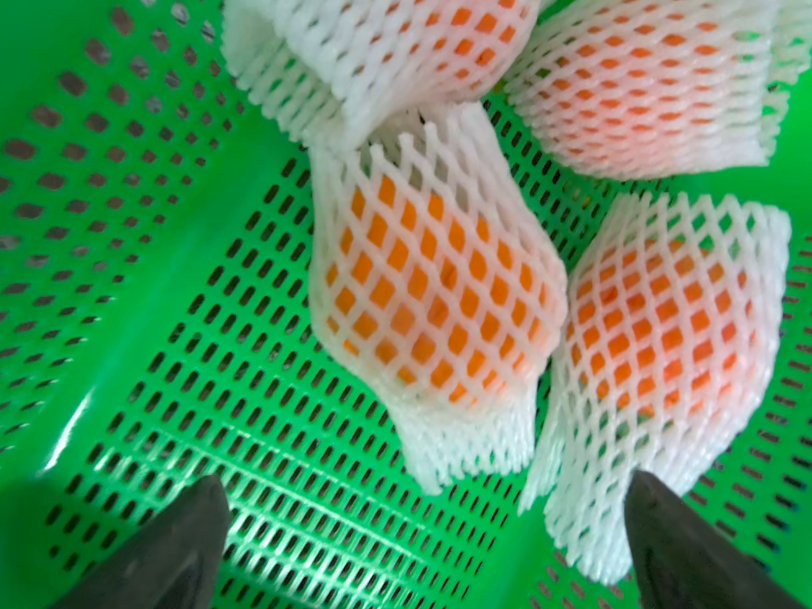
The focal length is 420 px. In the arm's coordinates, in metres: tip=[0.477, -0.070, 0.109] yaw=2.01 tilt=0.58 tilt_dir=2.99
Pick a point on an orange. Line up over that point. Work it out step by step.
Orange: pixel (423, 283)
Spot straight below the gripper: (353, 391)
Offset right in the picture ≈ 0.007 m
Offset up in the picture ≈ 0.044 m
Picture right, in the arm's axes = (cos(yaw), sin(yaw)) = (cos(2.01), sin(2.01)) = (-0.425, 0.905)
Picture up, in the arm's axes = (-sin(yaw), cos(yaw)) = (-0.905, -0.425)
Move = offset right × picture right + offset up × picture up = 0.007 × (-0.425, 0.905) + 0.044 × (-0.905, -0.425) = (-0.043, -0.012) m
Goal = tip + move = (0.477, -0.070) + (-0.043, -0.012) = (0.434, -0.082) m
Distance to move = √((-0.043)² + (-0.012)²) = 0.045 m
Lined up already (within 0.02 m)? 0.045 ≥ 0.02, so no
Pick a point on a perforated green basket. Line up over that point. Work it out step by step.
Perforated green basket: pixel (75, 352)
Spot straight below the gripper: (353, 391)
Offset right in the picture ≈ -0.091 m
Offset up in the picture ≈ 0.023 m
Picture right, in the arm's axes = (cos(yaw), sin(yaw)) = (cos(2.01), sin(2.01)) = (-0.425, 0.905)
Picture up, in the arm's axes = (-sin(yaw), cos(yaw)) = (-0.905, -0.425)
Move = offset right × picture right + offset up × picture up = -0.091 × (-0.425, 0.905) + 0.023 × (-0.905, -0.425) = (0.018, -0.092) m
Goal = tip + move = (0.477, -0.070) + (0.018, -0.092) = (0.495, -0.162) m
Distance to move = √(0.018² + (-0.092)²) = 0.094 m
Lined up already (within 0.02 m)? 0.094 ≥ 0.02, so no
